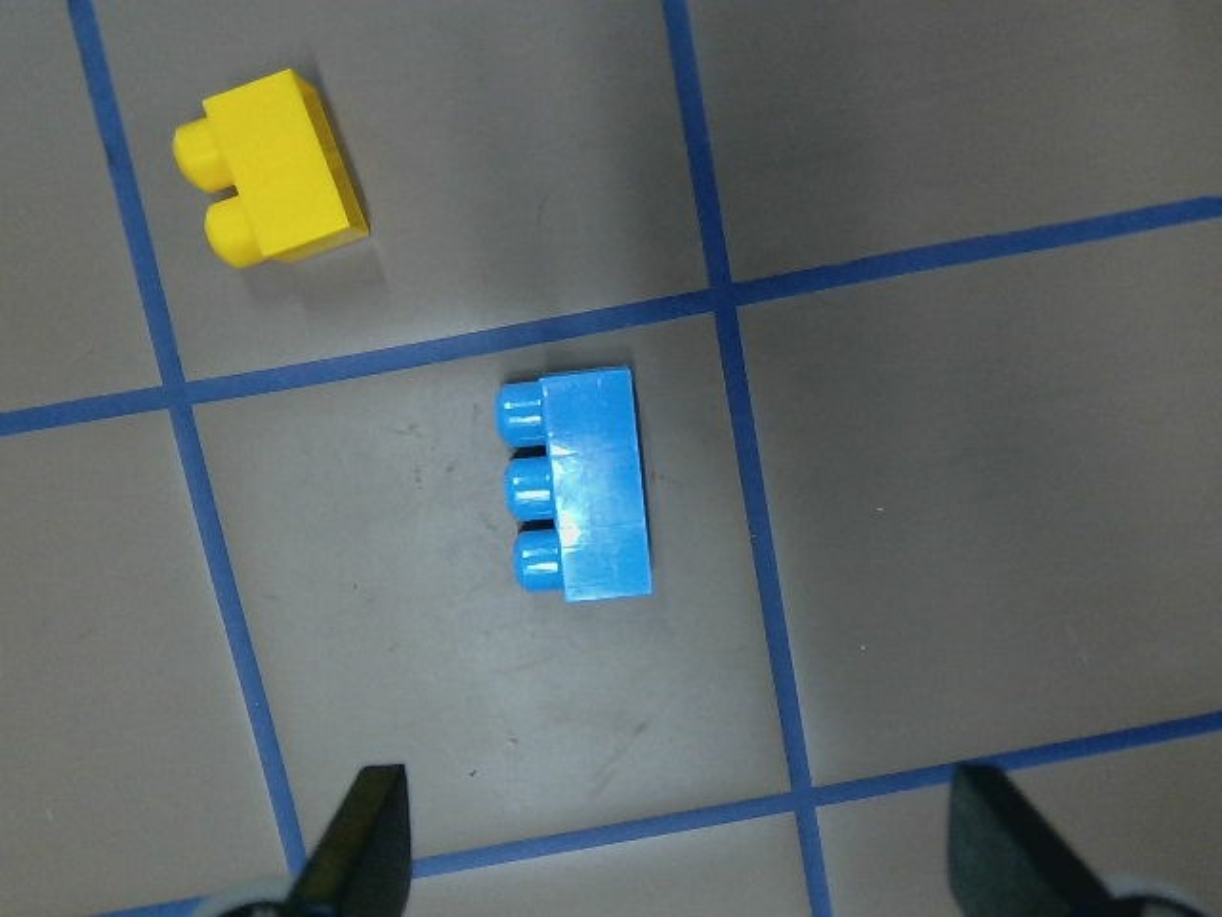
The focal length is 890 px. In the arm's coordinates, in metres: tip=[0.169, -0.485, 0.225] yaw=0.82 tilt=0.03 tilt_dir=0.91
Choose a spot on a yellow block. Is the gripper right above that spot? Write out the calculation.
Yellow block: pixel (260, 142)
Where the gripper would land: (633, 546)
Offset right in the image ≈ -0.139 m
Offset up in the image ≈ 0.163 m
Image right, in the arm's axes = (cos(yaw), sin(yaw)) = (cos(0.82), sin(0.82)) = (0.682, 0.731)
Image up, in the arm's axes = (-sin(yaw), cos(yaw)) = (-0.731, 0.682)
Move = offset right × image right + offset up × image up = -0.139 × (0.682, 0.731) + 0.163 × (-0.731, 0.682) = (-0.214, 0.010) m
Target = tip + move = (0.169, -0.485) + (-0.214, 0.010) = (-0.045, -0.475) m
Length of the move = √((-0.214)² + 0.010²) = 0.214 m
Lined up (within 0.02 m)? 0.214 ≥ 0.02, so no
